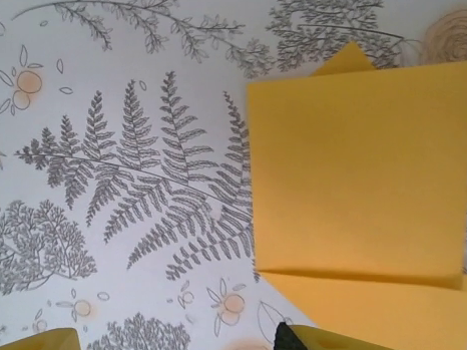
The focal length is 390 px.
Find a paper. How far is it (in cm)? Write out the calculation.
Location: (361, 153)
Endpoints: (362, 72), (362, 279)
Size in the image = 279 − 72 = 207 px
True size ≈ 10.0 cm
Distance from the camera = focal length × true size / size in the image = 390 × 10.0 / 207 = 18.8 cm
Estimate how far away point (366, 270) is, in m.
0.195
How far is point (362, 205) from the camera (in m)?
0.189
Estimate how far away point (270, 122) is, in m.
0.191
